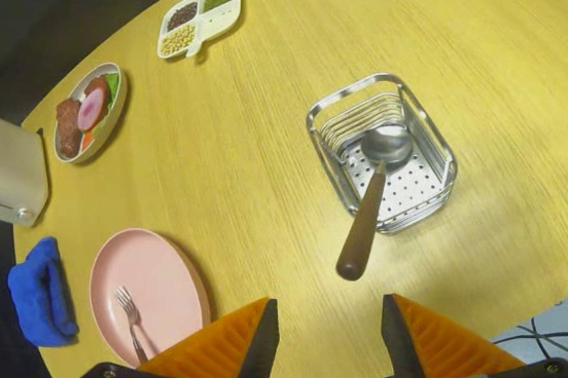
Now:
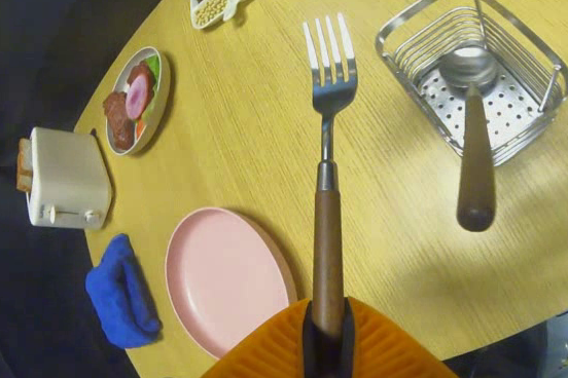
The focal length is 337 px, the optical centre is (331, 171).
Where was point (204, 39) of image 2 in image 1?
[164, 69]
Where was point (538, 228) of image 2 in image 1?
[426, 286]
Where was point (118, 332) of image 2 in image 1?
[35, 329]
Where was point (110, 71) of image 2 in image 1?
[69, 76]
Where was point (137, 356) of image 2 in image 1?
[50, 356]
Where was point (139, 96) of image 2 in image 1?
[93, 109]
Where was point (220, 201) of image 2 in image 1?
[151, 225]
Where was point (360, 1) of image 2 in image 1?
[310, 64]
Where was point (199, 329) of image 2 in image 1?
[116, 338]
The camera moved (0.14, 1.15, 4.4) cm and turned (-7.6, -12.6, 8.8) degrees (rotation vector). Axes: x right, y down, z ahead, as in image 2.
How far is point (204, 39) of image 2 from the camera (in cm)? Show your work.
Match in image 1: (164, 69)
Lens distortion: too large to triangulate
Depth: about 45.1 cm
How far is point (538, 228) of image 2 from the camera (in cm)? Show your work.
Match in image 1: (426, 286)
Lens distortion: too large to triangulate
Depth: about 20.5 cm
